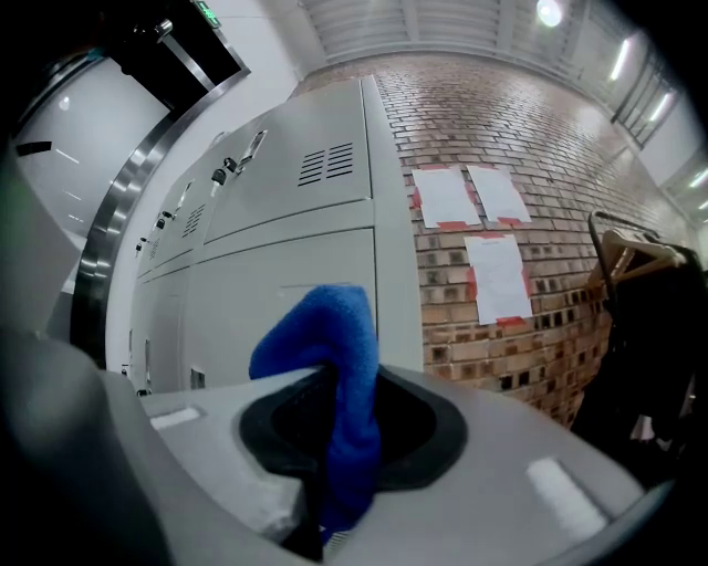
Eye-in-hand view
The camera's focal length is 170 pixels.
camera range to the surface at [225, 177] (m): 0.201
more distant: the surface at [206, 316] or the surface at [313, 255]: surface at [206, 316]
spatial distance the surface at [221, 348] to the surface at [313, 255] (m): 0.147
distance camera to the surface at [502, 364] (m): 0.394
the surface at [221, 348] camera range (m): 0.148
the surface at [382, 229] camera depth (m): 0.133
